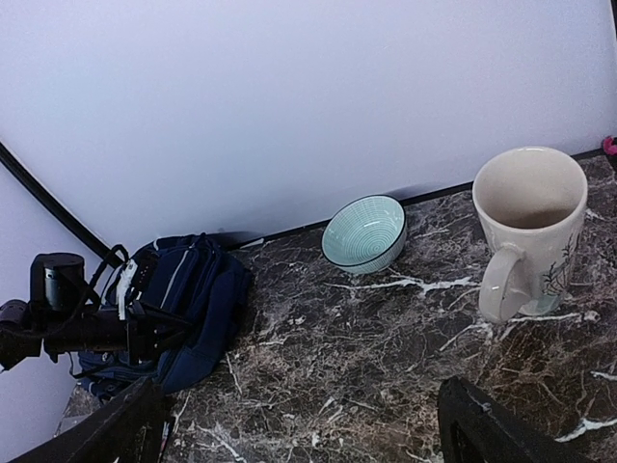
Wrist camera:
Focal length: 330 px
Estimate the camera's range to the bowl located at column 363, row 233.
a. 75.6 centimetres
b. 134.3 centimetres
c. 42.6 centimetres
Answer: c.
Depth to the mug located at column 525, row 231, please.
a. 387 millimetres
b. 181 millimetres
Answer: b.
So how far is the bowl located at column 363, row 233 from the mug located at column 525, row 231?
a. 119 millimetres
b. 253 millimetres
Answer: b.
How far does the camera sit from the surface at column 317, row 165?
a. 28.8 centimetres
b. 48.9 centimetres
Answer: b.
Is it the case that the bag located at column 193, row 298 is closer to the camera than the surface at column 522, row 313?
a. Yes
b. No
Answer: b.
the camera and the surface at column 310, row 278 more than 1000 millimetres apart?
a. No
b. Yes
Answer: a.
